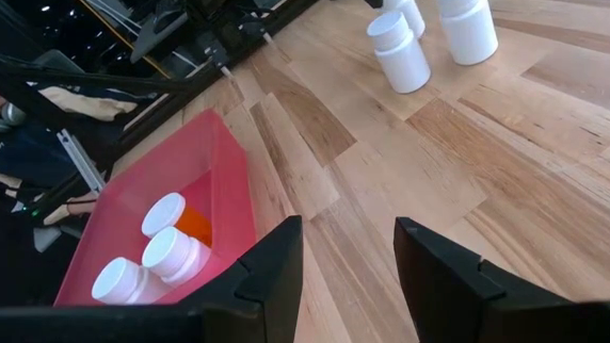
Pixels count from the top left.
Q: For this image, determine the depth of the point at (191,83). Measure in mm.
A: 734mm
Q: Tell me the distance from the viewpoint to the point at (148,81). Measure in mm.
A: 721mm
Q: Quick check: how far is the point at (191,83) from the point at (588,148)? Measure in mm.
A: 693mm
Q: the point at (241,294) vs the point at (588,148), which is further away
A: The point at (588,148)
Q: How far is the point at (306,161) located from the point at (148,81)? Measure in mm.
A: 511mm
